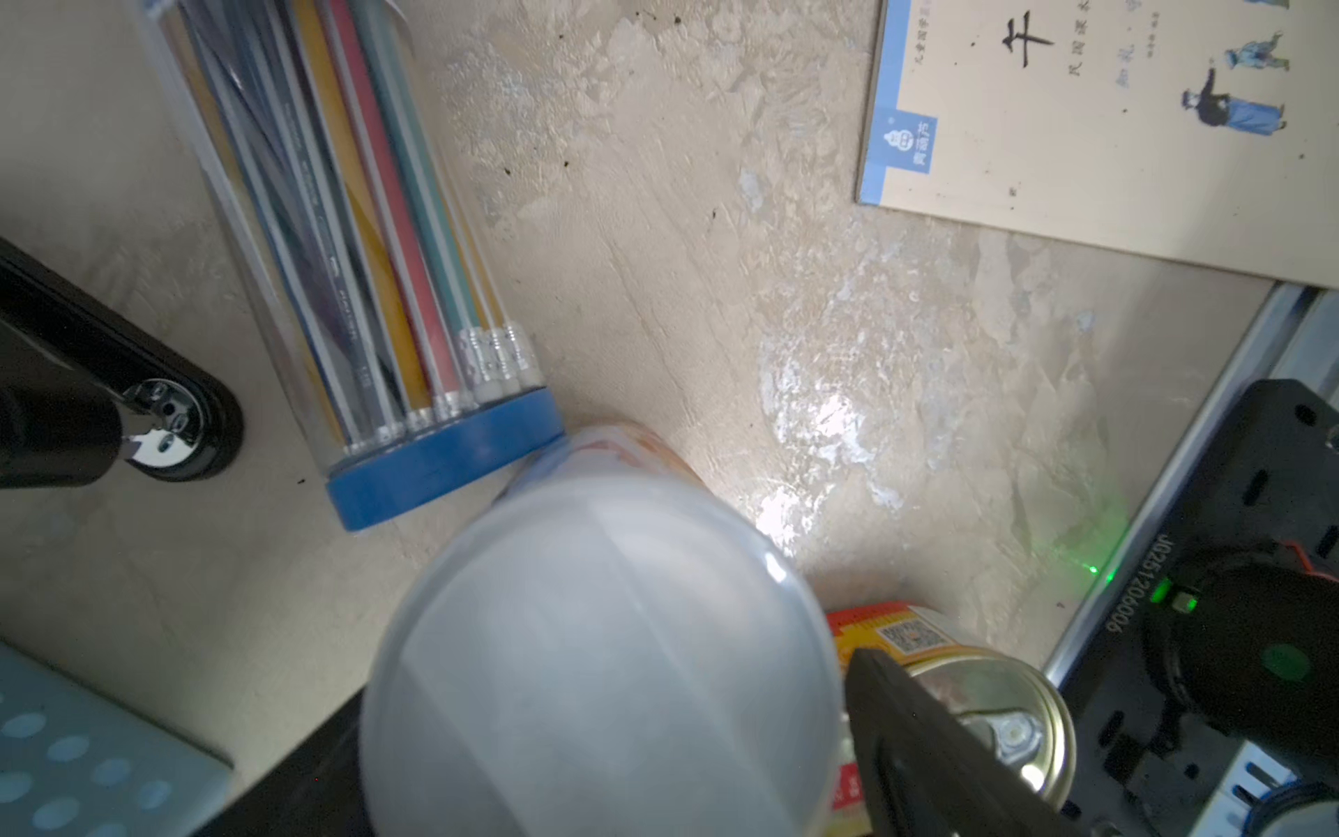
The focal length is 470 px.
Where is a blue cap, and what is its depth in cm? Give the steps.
Location: (415, 472)
Endpoints: (434, 431), (458, 487)
Span in pixels = √((458 - 434)² + (487 - 431)²) = 61 px
Actual span ≈ 1.3 cm
Distance = focal length · actual span / span in pixels = 470 · 1.3 / 61 = 10.0 cm
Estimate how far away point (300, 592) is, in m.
0.166
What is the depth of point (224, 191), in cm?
11.2
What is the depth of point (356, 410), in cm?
11.0
